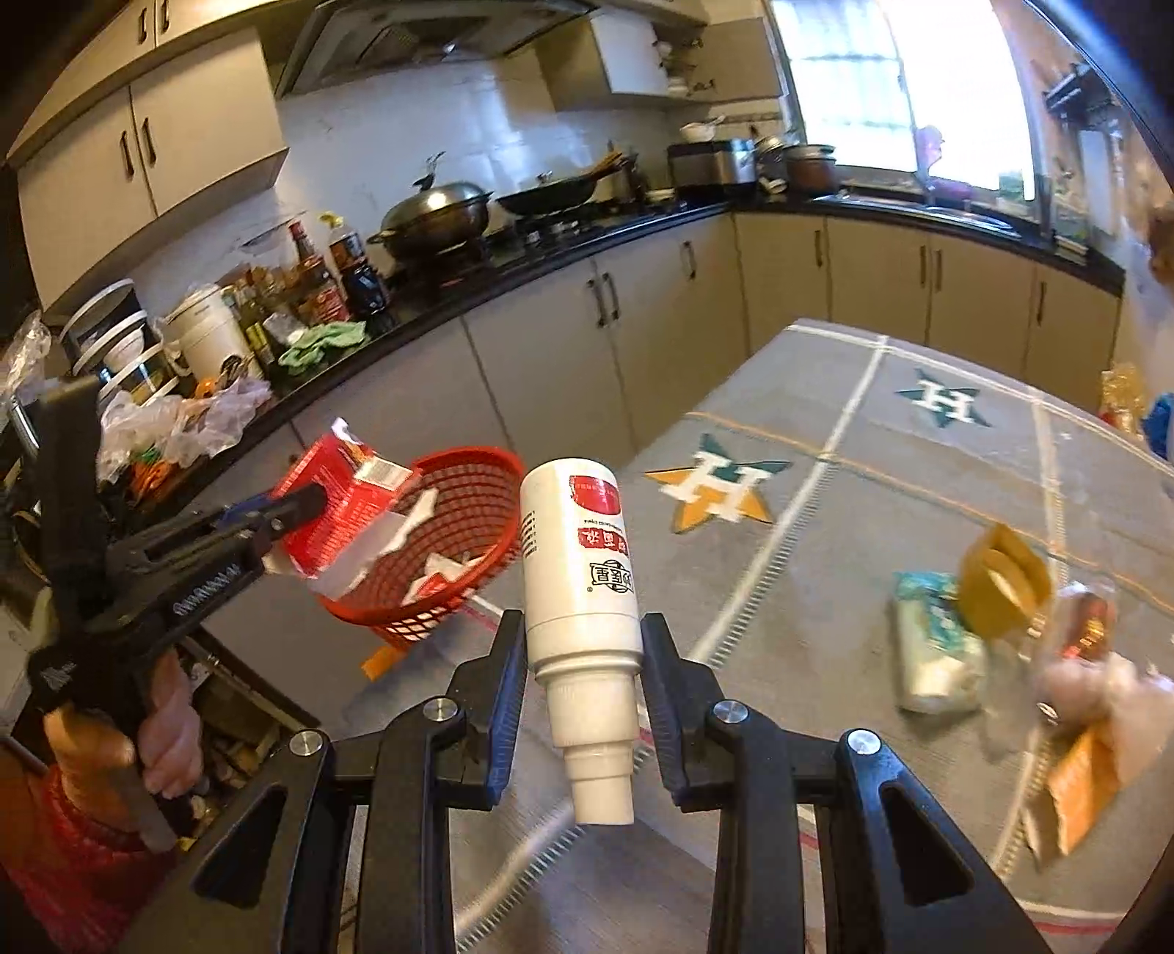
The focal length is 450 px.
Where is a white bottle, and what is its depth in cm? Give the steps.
Location: (584, 566)
Edges: (527, 647), (641, 638)
Apparent size = √((641 - 527)² + (647 - 638)²) = 114 px
True size ≈ 2.9 cm
Distance = focal length × true size / apparent size = 450 × 2.9 / 114 = 11.4 cm
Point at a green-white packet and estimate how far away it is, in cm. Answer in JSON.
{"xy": [932, 646], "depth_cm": 16.3}
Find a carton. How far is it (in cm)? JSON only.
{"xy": [337, 497], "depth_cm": 22.0}
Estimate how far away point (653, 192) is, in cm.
141.7
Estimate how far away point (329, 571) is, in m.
0.198
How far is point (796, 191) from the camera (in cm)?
130.8
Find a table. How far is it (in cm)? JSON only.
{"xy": [844, 456], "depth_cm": 30.3}
